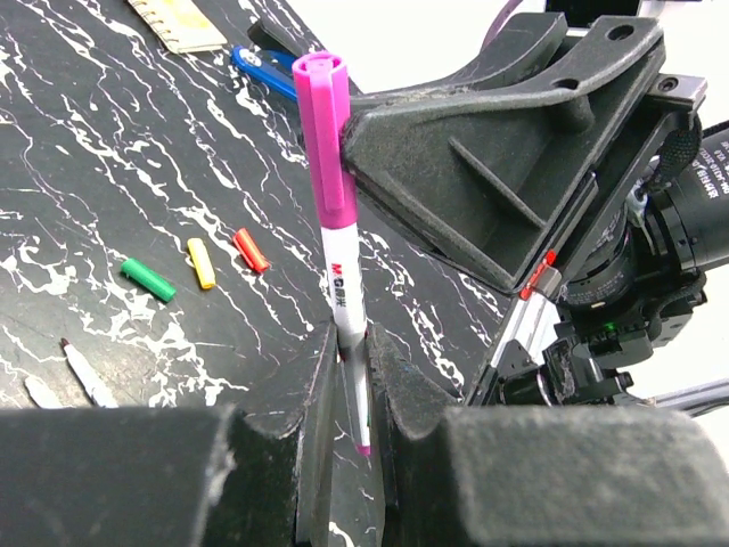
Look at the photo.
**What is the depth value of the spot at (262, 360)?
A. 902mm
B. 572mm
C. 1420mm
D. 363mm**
D

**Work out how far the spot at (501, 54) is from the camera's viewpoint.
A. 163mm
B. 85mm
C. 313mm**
A

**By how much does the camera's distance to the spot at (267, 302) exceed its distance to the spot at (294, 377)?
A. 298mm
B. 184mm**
A

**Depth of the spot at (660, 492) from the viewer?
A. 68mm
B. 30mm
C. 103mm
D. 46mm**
B

